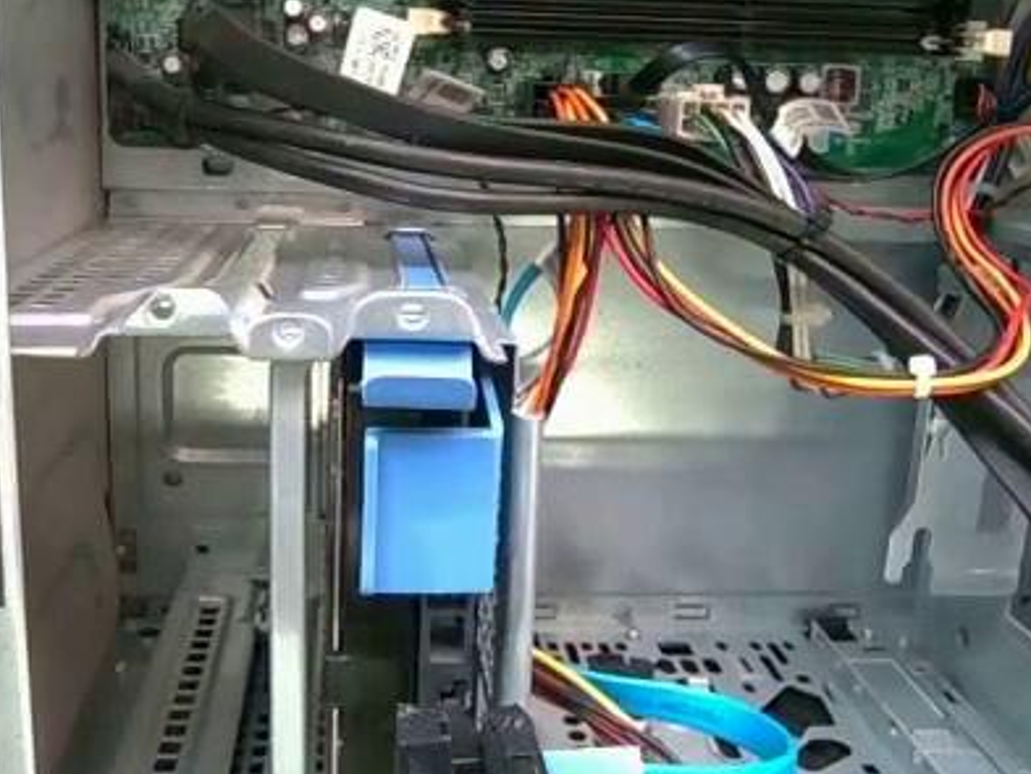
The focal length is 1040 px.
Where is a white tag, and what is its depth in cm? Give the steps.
Pixel: (376, 45)
Edges: (366, 83), (388, 13)
Span in pixels = √((388 − 366)² + (83 − 13)²) = 73 px
Physical span ≈ 1.5 cm
Depth = focal length × physical span / span in pixels = 1040 × 1.5 / 73 = 21.4 cm
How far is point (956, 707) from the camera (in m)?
0.29
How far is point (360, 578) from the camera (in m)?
0.16
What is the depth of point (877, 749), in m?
0.28
